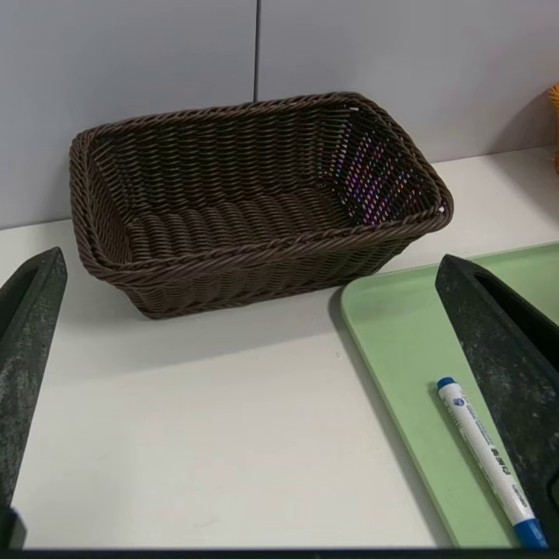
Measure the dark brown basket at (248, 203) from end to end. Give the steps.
True size: about 29.9 cm
Endpoints: (74, 230), (434, 171)
Size in pixels = sqrt((434 - 74)^2 + (230 - 171)^2) = 365 px
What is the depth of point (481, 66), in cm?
51.5
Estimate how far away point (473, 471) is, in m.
0.346
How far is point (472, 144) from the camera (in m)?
0.591
